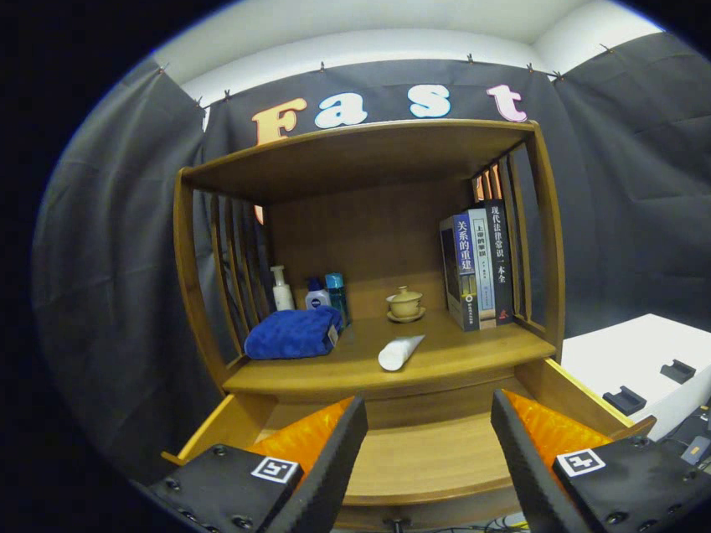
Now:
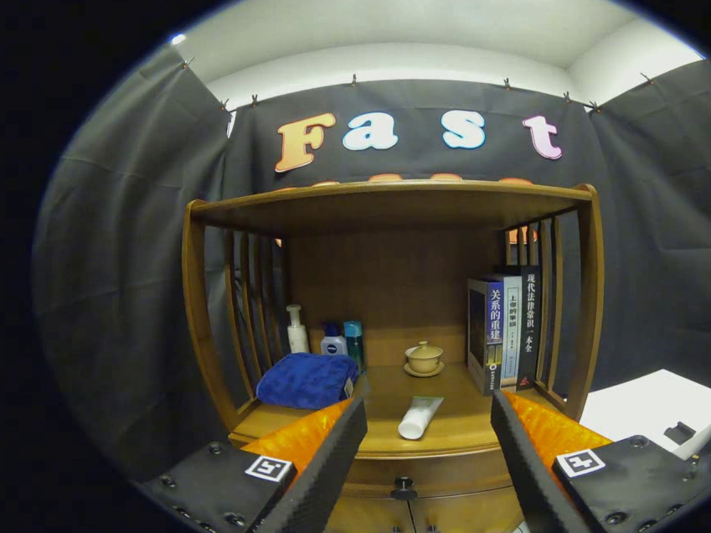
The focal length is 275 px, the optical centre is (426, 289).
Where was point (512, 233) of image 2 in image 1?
[478, 179]
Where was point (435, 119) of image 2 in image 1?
[402, 94]
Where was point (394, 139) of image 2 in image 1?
[363, 115]
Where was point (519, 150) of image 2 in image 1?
[485, 116]
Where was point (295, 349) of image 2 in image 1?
[281, 307]
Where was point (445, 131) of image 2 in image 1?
[412, 103]
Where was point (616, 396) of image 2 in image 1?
[604, 341]
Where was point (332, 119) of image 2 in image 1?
[303, 103]
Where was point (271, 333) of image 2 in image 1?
[258, 294]
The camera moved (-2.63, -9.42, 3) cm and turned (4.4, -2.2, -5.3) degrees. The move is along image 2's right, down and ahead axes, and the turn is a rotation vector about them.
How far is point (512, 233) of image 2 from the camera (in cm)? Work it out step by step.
Same point in image 1: (478, 179)
Lens distortion: too large to triangulate
Estimated depth ≈ 64.3 cm
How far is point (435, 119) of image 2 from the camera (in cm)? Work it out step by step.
Same point in image 1: (402, 94)
Lens distortion: too large to triangulate
Estimated depth ≈ 100.4 cm
